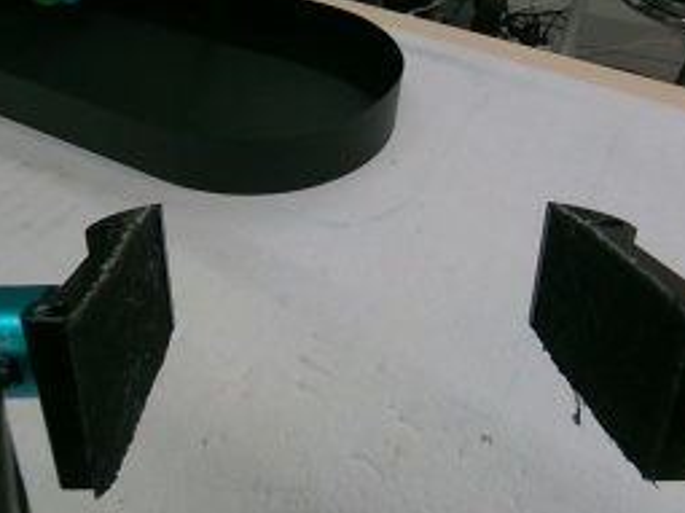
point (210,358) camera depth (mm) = 196
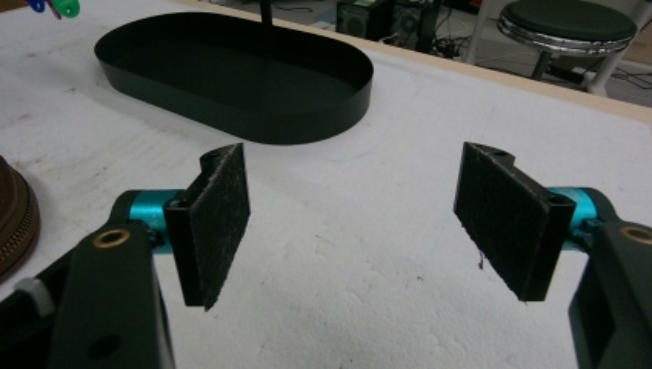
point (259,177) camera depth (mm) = 241
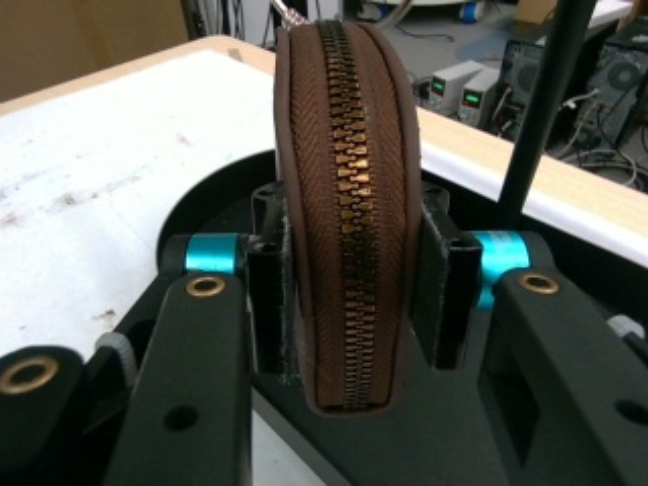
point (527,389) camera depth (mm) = 75
